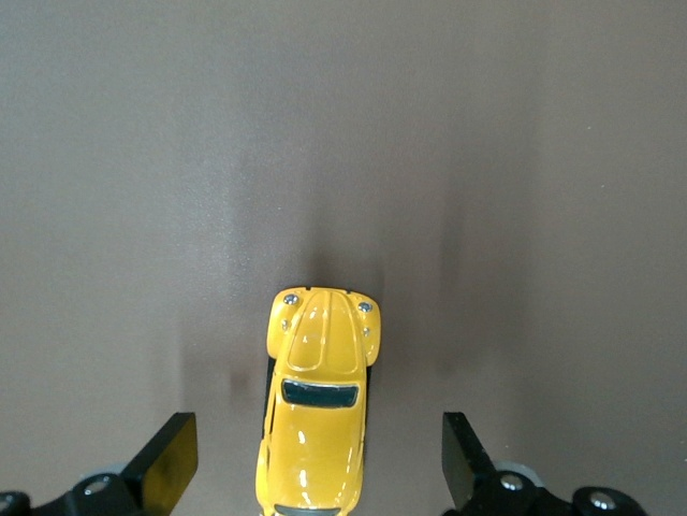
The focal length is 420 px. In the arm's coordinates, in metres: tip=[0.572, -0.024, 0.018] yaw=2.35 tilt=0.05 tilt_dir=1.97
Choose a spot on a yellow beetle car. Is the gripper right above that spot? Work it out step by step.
Yellow beetle car: at (318, 403)
Where the gripper would land: (320, 420)
Gap right in the image ≈ 0.000 m
Gap up in the image ≈ 0.011 m
Image right, in the arm's axes = (cos(yaw), sin(yaw)) = (cos(2.35), sin(2.35)) = (-0.703, 0.711)
Image up, in the arm's axes = (-sin(yaw), cos(yaw)) = (-0.711, -0.703)
Move = gap right · image right + gap up · image up = 0.000 · (-0.703, 0.711) + 0.011 · (-0.711, -0.703) = (-0.008, -0.008) m
Goal = tip + move = (0.572, -0.024) + (-0.008, -0.008) = (0.564, -0.032) m
Length of the move = √((-0.008)² + (-0.008)²) = 0.011 m
Lined up (within 0.02 m)? 0.011 < 0.02, so yes
